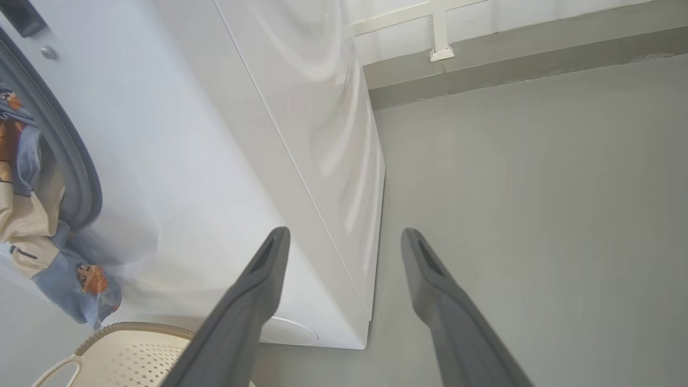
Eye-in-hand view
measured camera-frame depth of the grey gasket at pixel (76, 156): 22.4 centimetres
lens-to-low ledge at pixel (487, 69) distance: 86.7 centimetres
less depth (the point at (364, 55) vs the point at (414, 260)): The point at (414, 260)
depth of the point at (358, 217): 42.3 centimetres
